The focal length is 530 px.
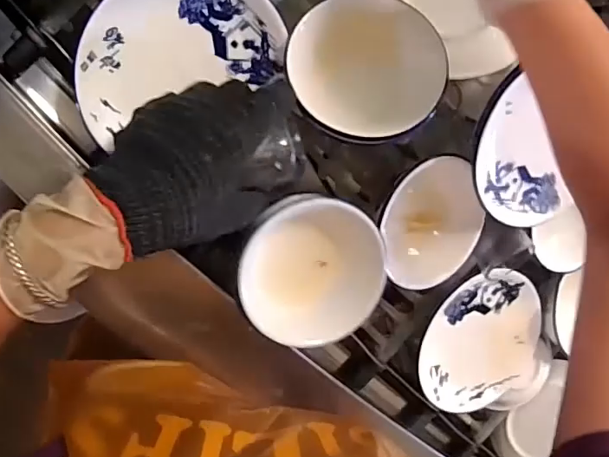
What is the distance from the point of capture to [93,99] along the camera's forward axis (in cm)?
33.5

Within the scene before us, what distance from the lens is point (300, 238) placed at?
41.5 cm

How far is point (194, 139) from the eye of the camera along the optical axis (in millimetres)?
292

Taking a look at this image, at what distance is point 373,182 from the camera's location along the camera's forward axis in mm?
453

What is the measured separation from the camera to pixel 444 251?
0.476 meters

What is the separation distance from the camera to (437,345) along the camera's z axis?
1.636 ft

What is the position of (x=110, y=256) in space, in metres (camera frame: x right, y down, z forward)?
(-0.103, 0.016, 0.271)

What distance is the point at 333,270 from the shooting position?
416 mm

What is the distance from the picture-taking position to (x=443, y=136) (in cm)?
44.5

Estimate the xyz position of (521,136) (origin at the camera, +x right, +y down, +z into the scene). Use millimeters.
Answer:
(186, -77, 426)

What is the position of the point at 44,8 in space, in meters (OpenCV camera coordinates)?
(-0.200, -0.164, 0.346)

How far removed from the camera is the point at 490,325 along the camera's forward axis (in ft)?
1.704
